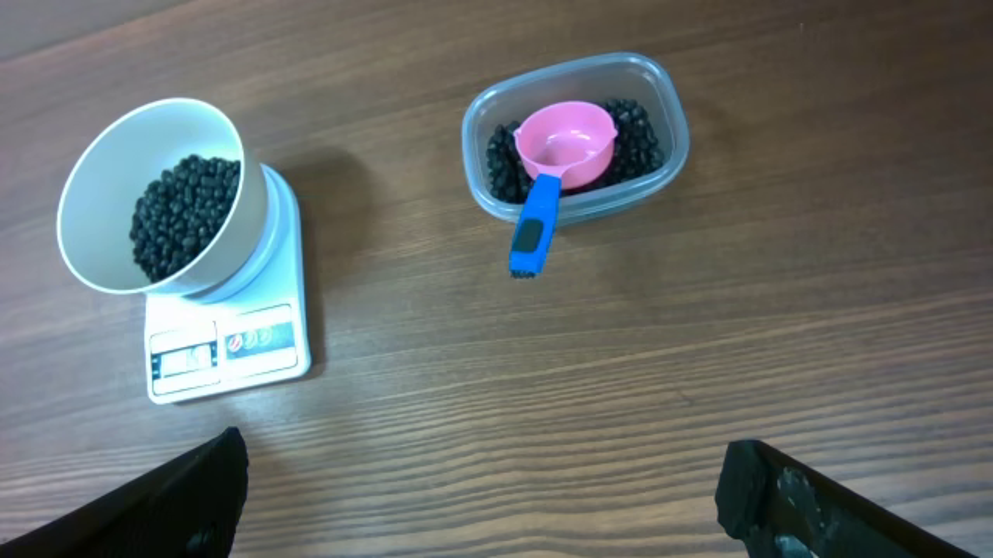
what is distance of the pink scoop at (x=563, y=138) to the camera Around 16.3 inches.
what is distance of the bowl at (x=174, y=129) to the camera Around 17.2 inches.
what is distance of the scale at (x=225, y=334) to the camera Around 17.1 inches.
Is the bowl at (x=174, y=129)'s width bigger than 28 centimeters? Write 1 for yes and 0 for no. 0
